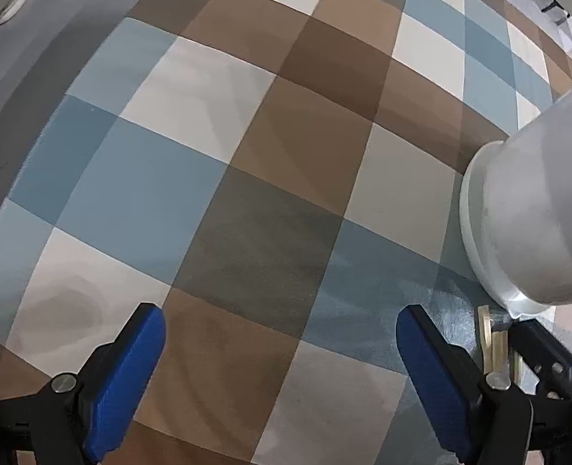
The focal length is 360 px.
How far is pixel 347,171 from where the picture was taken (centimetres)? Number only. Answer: 18
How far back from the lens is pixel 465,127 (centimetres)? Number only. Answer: 22
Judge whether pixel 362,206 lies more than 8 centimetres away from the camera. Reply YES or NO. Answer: YES
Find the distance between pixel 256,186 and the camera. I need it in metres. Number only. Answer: 0.17
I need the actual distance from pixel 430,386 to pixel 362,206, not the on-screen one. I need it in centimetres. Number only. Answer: 11
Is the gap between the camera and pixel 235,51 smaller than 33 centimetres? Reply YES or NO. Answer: YES
